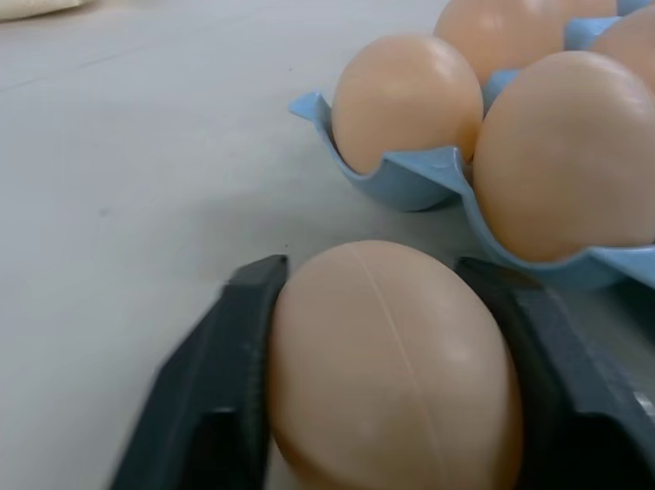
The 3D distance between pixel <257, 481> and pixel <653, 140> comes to 90 mm.
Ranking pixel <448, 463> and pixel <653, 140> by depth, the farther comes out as pixel <653, 140>.
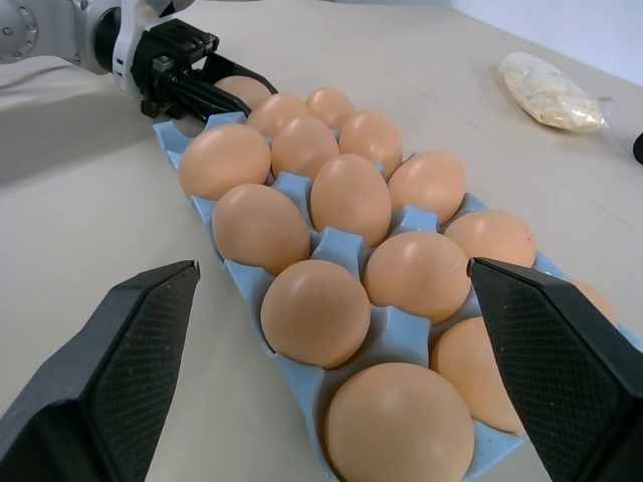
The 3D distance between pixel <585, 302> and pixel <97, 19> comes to 321 mm.
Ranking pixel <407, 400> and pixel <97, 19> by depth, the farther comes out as pixel <97, 19>.
